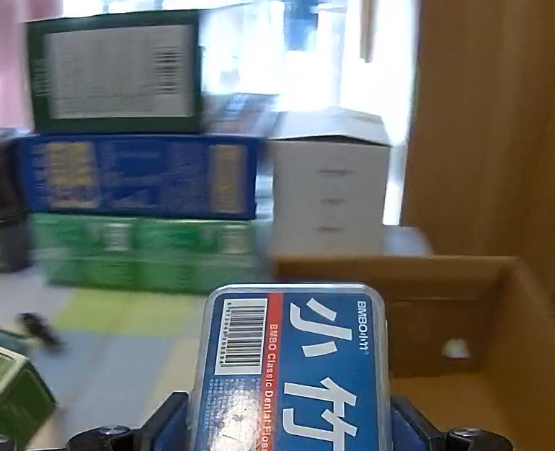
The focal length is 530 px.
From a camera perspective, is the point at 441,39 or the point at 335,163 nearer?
the point at 335,163

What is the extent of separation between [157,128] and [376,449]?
18.47 inches

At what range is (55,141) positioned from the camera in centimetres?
54.8

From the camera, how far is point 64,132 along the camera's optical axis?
544mm

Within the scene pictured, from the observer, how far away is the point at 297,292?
14.7cm

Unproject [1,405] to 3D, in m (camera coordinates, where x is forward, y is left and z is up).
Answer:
(0.172, 0.102, -0.063)

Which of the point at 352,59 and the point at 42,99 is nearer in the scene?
the point at 42,99

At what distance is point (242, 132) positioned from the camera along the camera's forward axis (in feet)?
1.787

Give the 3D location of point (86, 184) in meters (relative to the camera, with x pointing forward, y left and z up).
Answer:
(0.566, 0.209, 0.047)

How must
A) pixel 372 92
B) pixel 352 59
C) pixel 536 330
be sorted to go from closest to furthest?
1. pixel 536 330
2. pixel 372 92
3. pixel 352 59

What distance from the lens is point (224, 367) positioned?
13.3 centimetres

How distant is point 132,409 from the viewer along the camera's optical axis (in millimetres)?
448

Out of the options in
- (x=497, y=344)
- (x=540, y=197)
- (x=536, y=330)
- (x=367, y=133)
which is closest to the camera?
(x=536, y=330)

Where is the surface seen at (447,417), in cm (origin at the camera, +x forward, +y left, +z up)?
(43.8, -15.0, -16.7)

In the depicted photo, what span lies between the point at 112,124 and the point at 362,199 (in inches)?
10.71

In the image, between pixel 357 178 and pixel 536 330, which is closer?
pixel 536 330

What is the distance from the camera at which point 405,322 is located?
45.7cm

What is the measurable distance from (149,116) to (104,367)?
25.3cm

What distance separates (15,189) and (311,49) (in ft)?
5.357

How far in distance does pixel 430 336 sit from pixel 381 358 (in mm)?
357

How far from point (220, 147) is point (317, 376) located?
0.430 meters

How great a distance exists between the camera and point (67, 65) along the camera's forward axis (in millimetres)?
510

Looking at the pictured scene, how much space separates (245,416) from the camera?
0.122m
